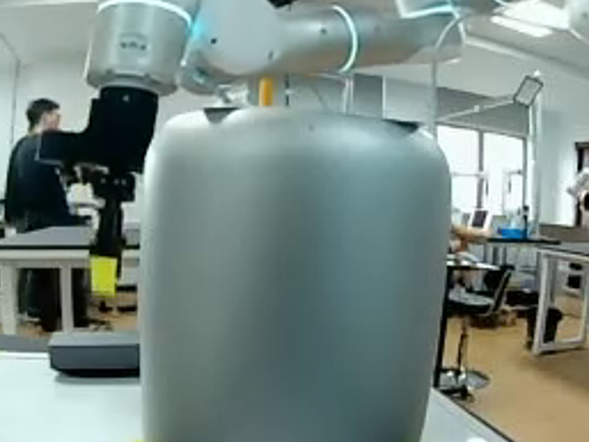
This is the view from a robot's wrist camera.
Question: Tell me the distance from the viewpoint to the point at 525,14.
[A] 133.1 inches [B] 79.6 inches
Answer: [A]

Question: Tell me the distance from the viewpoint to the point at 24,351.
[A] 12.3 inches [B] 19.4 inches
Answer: [B]

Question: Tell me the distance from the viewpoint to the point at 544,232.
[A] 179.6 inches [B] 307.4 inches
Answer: [A]

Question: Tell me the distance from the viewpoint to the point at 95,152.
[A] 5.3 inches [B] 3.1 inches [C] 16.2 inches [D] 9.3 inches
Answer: [C]

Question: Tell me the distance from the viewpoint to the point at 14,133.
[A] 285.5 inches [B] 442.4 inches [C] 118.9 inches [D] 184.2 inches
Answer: [D]

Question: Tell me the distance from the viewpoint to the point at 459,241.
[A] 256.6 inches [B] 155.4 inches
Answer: [B]

